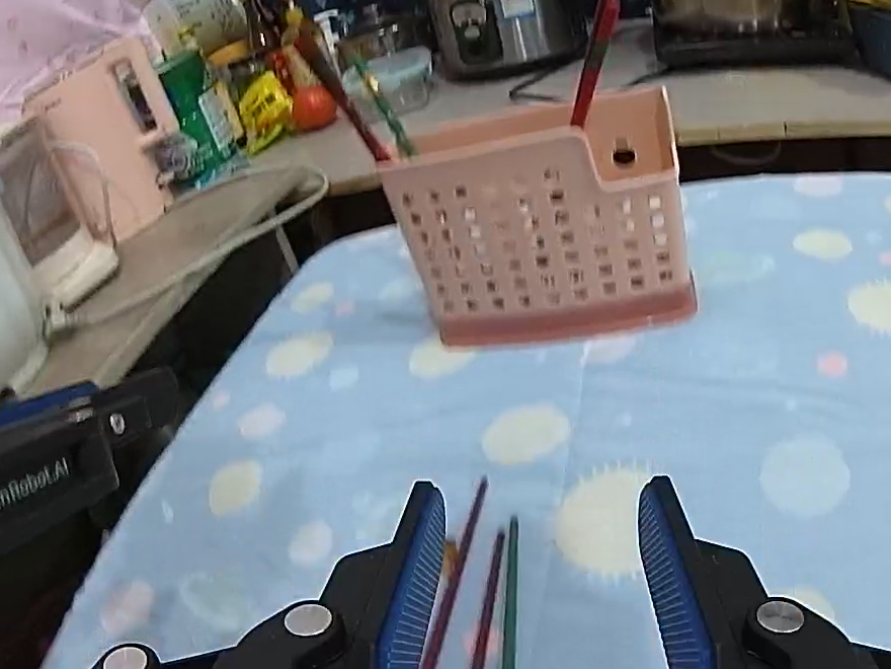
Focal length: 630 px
Looking at the picture, what's the actual width of the thing near (x=538, y=232) (centimeters)? No need to be exact.
18
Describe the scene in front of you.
A table with a light blue, spotted cloth stands in front of a cluttered kitchen counter with appliances and containers on it. A pink perforated plastic basket sits on the table with a few sticks poking out of it, and more thin sticks lie on the cloth near my open gripper. Part of another black robotic device is visible at the left edge.
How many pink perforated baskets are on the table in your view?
Just one.
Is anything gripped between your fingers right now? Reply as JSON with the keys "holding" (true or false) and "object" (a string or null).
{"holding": false, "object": null}
Depth estimate for the thing near (x=538, y=232), please. (Unit: centimeters) No need to be exact.
38
